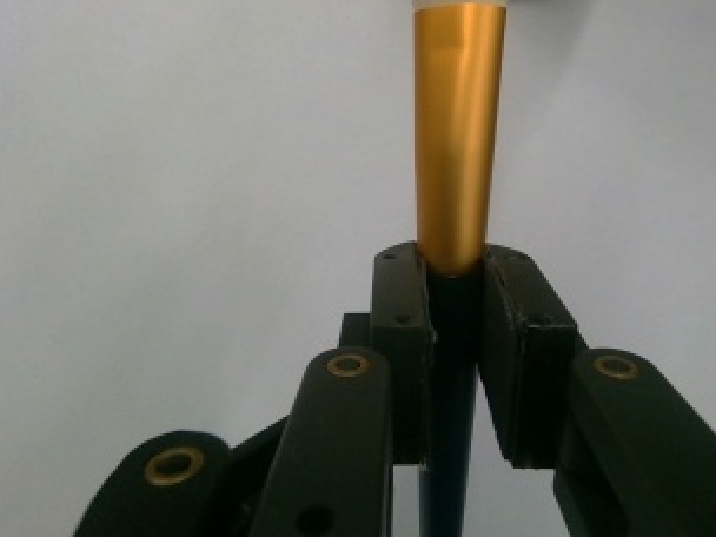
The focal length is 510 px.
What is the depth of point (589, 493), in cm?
6.8
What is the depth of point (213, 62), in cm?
21.8
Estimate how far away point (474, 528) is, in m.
0.18
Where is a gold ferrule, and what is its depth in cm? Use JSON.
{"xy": [462, 27], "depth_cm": 7.7}
